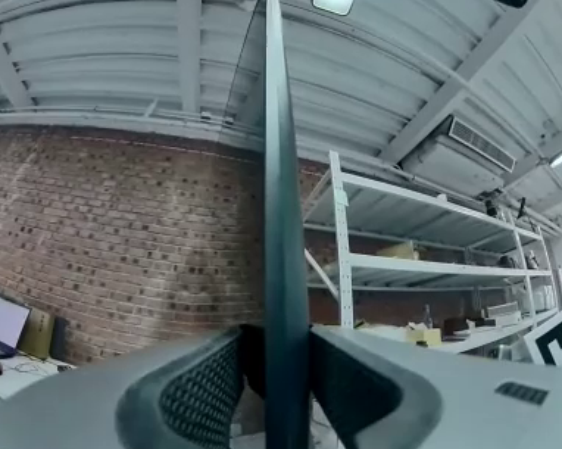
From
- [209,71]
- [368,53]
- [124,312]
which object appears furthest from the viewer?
[209,71]

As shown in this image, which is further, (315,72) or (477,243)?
(477,243)

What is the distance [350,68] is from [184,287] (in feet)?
6.49

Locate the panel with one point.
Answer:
(278,215)

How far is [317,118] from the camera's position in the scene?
1.96 metres

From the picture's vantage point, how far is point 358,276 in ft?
3.93

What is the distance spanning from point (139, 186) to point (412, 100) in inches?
93.40

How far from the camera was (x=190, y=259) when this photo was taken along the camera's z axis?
135.5 cm

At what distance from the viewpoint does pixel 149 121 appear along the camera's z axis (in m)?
1.49

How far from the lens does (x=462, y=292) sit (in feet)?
6.07

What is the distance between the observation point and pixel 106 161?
1.44 m

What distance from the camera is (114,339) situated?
3.408 ft

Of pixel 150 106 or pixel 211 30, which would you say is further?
pixel 150 106

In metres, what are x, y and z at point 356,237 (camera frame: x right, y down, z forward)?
(0.601, 0.106, 1.716)

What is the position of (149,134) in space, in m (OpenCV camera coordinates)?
(-1.111, -0.762, 1.625)

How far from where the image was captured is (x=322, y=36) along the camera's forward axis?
4.131ft

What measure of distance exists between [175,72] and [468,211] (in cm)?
250.3

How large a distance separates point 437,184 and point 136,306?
3.00 metres
